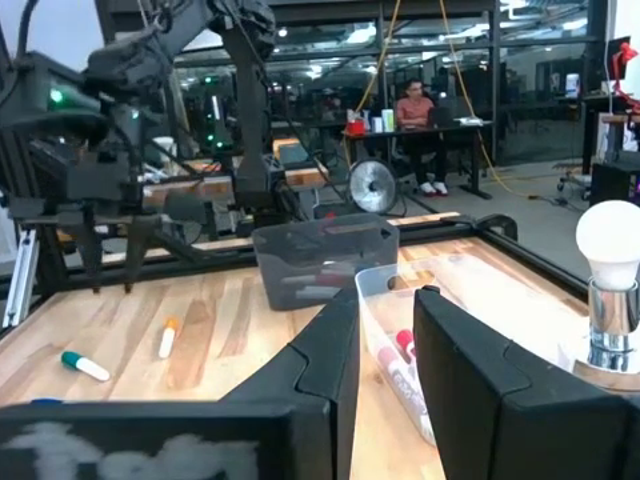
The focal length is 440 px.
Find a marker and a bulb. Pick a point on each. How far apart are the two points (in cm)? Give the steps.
Marker: at (75, 360), depth ≈ 46.7 cm
Bulb: at (614, 226), depth ≈ 35.8 cm
Offset across the image ≈ 53.8 cm
Depth offset = 46.7 − 35.8 = 10.9 cm
Total distance = √(offset across the image² + depth offset²) = √(53.8² + 10.9²) = 54.9 cm
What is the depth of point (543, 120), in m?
4.367
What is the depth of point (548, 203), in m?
3.896
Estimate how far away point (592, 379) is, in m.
0.377
